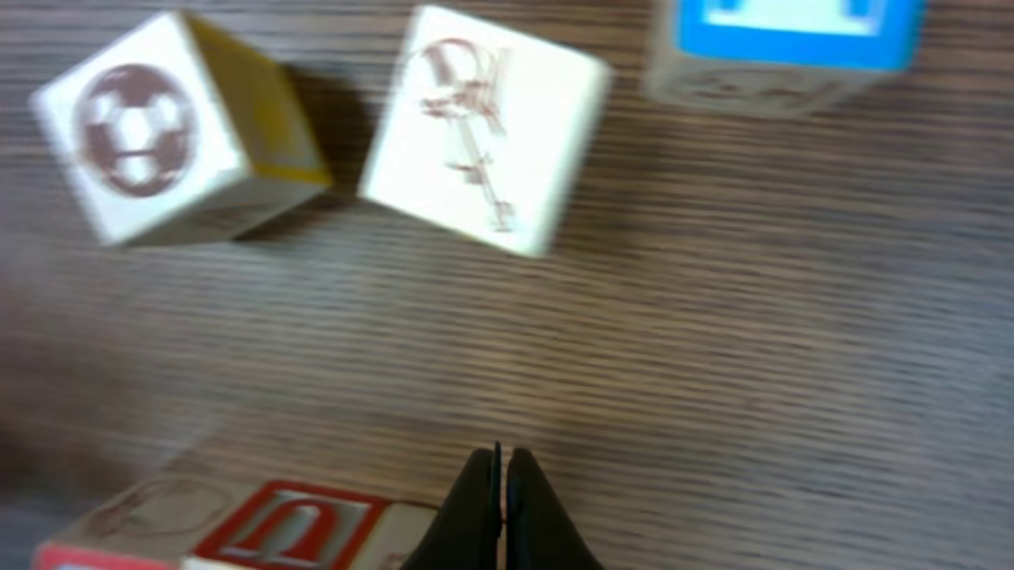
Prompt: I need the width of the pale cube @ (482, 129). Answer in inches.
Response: Approx. 1.2in.

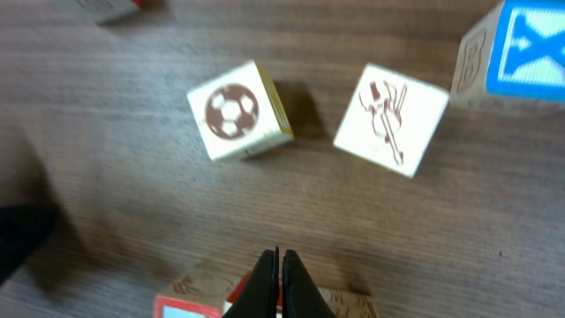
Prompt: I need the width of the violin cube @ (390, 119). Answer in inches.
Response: Approx. 1.1in.

